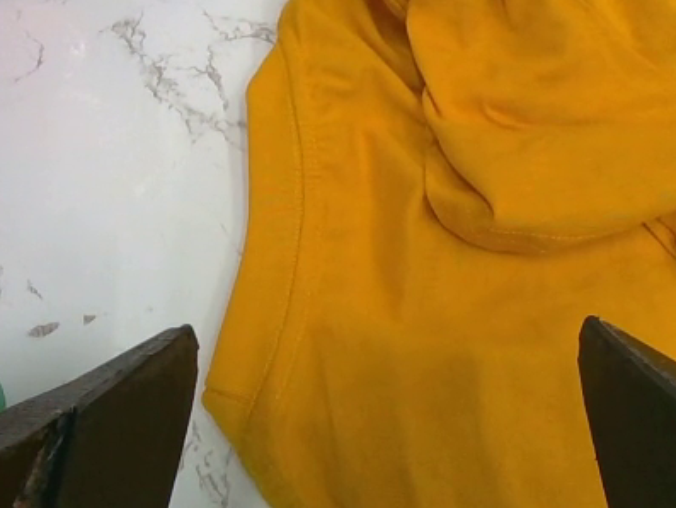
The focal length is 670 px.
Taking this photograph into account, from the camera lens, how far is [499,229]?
0.212 m

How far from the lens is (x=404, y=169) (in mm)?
241

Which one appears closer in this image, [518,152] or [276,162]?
[518,152]

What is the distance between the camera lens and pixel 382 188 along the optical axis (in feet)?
0.800

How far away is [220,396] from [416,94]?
5.18 inches

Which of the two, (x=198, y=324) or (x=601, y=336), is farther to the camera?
(x=198, y=324)

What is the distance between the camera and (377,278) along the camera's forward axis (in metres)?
0.228

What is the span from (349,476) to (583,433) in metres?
0.071

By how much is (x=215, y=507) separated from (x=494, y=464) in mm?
84

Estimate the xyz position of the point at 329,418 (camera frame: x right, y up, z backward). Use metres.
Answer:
(-0.002, -0.049, -0.202)

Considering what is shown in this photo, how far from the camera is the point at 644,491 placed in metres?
0.109

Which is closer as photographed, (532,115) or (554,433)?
(554,433)

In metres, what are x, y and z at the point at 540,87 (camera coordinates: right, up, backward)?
(0.075, 0.061, -0.242)

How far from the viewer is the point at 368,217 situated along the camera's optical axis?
0.241 m

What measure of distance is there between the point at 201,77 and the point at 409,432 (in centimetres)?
17.5

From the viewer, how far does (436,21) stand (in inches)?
9.90

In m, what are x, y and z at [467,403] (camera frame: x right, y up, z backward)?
(0.040, -0.045, -0.201)

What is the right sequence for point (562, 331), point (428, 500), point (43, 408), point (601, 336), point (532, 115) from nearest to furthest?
point (43, 408)
point (601, 336)
point (428, 500)
point (562, 331)
point (532, 115)

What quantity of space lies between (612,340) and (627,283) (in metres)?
0.102

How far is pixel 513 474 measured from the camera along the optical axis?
188 mm

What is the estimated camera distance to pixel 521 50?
0.805 feet

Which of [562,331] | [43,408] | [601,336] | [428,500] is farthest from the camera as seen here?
[562,331]

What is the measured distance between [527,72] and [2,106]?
212 mm
